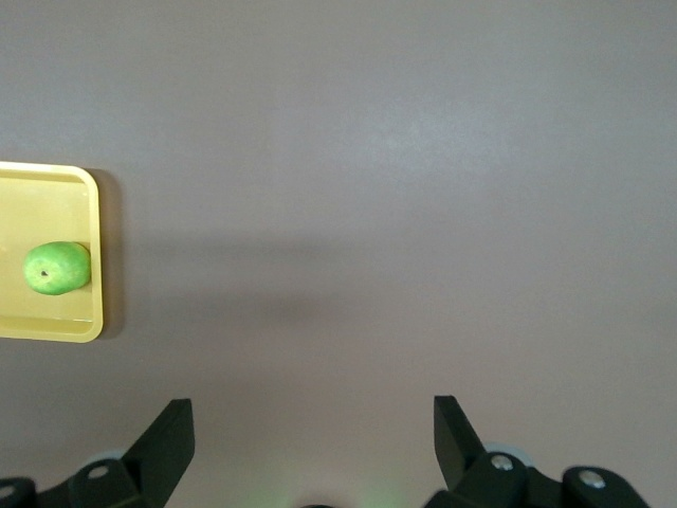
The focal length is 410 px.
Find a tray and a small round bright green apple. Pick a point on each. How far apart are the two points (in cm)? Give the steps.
Tray: at (48, 201), depth ≈ 60.8 cm
Small round bright green apple: at (57, 267), depth ≈ 55.6 cm
Offset across the image ≈ 10.9 cm
Depth offset = 60.8 - 55.6 = 5.2 cm
Distance = √(offset across the image² + depth offset²) = √(10.9² + 5.2²) = 12.1 cm
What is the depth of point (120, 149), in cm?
59.5
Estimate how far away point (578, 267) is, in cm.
59.8
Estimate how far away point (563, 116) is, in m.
0.561
